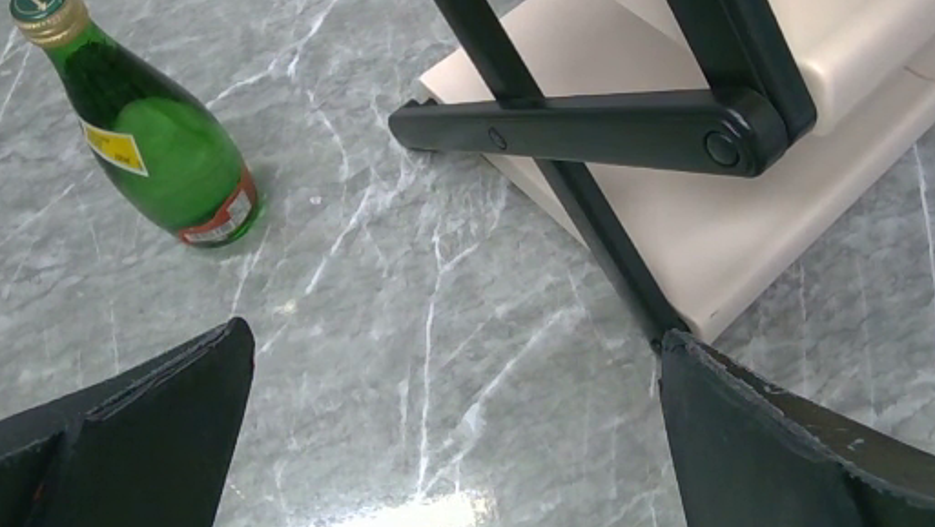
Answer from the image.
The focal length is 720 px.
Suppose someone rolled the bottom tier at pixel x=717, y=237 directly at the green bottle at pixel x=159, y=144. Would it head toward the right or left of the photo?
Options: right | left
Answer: left
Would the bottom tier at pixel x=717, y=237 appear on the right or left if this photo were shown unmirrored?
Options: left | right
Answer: right
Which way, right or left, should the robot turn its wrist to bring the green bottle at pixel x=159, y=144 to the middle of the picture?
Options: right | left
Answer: left
